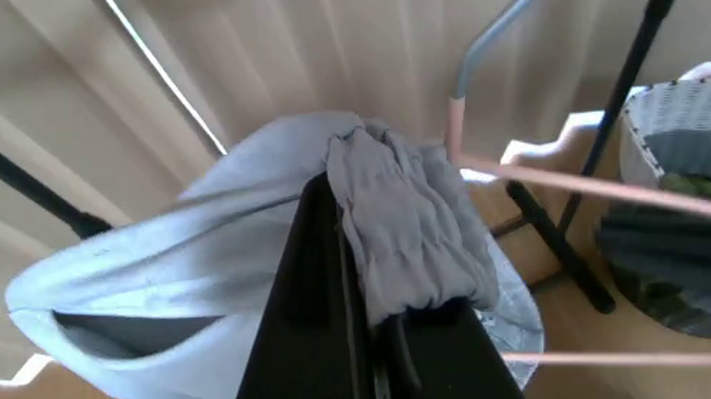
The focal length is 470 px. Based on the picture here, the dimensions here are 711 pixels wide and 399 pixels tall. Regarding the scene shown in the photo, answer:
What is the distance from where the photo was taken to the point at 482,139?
1034 millimetres

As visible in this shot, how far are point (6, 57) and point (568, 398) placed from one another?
46.86 inches

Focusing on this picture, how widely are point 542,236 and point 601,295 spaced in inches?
7.22

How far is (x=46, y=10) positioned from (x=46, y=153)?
221 millimetres

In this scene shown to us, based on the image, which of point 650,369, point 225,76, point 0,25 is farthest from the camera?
point 650,369

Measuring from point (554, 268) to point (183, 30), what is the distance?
1013 millimetres

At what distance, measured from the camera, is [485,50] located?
82.6 cm

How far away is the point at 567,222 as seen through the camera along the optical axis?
117.7 cm

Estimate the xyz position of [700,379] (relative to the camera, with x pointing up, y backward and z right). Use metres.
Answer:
(-0.382, -1.033, 0.725)

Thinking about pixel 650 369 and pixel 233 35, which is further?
pixel 650 369

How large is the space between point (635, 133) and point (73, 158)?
0.91m

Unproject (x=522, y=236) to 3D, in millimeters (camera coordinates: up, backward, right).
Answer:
(-96, -1235, 426)

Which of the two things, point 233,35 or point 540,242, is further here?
point 540,242

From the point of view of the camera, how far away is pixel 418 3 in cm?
70.0

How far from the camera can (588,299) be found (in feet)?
3.75

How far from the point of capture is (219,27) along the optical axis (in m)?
0.59

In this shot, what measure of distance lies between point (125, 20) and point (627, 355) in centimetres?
117.2

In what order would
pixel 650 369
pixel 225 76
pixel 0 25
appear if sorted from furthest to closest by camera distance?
pixel 650 369 → pixel 225 76 → pixel 0 25

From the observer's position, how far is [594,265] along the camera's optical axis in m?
1.17

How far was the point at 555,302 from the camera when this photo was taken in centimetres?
115.3

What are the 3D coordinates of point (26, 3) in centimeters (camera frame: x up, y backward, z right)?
(20.4, -45.5, -34.2)

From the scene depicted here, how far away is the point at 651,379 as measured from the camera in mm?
1047

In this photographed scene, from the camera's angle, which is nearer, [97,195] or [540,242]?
[97,195]
